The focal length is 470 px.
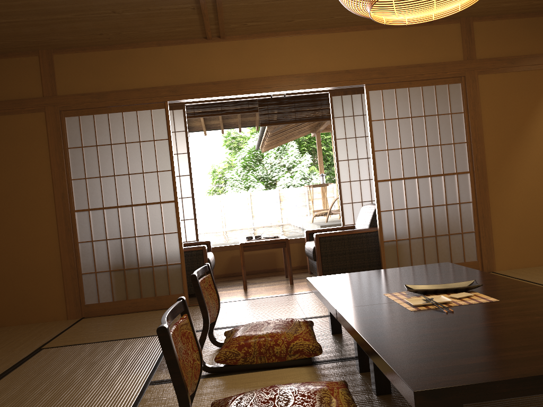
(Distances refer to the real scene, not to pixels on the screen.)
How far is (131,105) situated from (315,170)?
15.3 m

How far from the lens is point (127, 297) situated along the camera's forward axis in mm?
4424

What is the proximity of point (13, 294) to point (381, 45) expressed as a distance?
13.7 ft

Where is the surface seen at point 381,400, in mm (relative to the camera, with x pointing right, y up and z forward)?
(468, -798, 1999)

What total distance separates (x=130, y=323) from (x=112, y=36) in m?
2.52

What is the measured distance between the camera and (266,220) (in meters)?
12.3

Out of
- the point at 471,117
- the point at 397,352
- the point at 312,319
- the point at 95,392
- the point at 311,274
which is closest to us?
the point at 397,352

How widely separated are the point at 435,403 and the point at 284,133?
829 centimetres

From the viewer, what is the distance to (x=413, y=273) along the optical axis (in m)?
2.94

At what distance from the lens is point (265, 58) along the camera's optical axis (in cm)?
446

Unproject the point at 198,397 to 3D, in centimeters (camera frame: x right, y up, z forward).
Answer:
(-35, -88, 223)

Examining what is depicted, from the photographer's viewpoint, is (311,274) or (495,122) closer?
(495,122)

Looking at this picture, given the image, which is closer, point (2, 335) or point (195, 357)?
point (195, 357)

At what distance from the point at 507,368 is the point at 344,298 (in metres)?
1.16

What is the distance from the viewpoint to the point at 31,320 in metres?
4.35

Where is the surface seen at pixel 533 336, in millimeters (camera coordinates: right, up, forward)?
(863, -407, 1551)

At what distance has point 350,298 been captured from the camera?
2417mm

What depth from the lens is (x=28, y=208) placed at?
4336 millimetres

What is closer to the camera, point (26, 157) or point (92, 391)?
point (92, 391)

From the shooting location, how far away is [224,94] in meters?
4.44

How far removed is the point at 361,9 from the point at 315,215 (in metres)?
6.24

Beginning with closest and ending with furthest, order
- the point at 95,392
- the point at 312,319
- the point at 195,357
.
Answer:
the point at 195,357 → the point at 95,392 → the point at 312,319

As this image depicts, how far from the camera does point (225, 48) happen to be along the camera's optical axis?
175 inches
